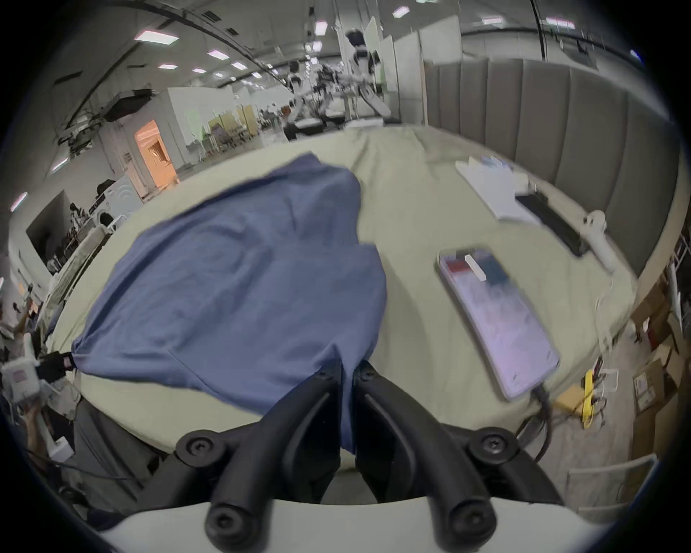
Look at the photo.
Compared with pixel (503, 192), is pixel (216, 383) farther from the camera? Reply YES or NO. NO
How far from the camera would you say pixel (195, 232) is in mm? It's roughly 322 mm from the lens.
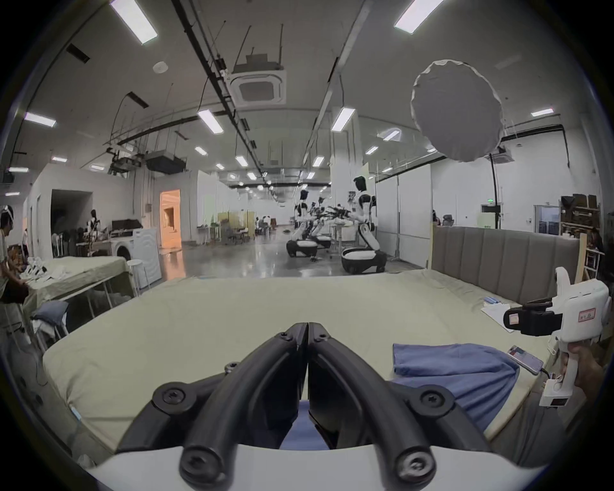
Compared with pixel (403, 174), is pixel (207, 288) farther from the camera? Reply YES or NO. NO
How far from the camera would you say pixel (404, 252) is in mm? It's roughly 3289 mm from the lens.
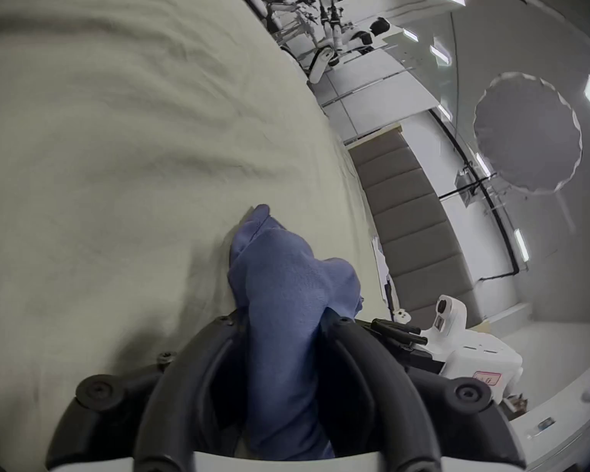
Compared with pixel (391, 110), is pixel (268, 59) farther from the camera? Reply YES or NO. NO
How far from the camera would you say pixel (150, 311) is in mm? It's roughly 71 mm from the lens.
